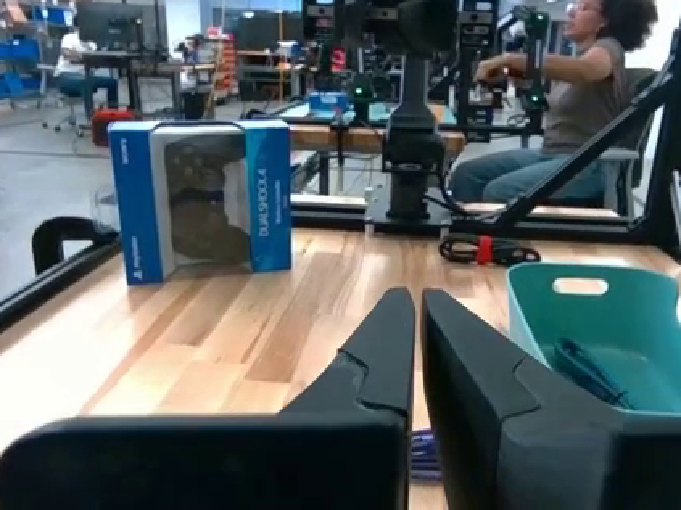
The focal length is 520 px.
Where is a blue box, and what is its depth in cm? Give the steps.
Pixel: (202, 171)
Endpoints: (119, 204), (289, 189)
Size in pixels = sqrt((289 - 119)**2 + (204 - 189)**2) = 171 px
Physical size ~ 17.3 cm
Distance from the camera = focal length * physical size / size in pixels = 520 * 17.3 / 171 = 52.6 cm
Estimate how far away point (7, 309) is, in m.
0.462
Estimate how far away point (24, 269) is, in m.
2.282
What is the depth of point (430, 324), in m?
0.090
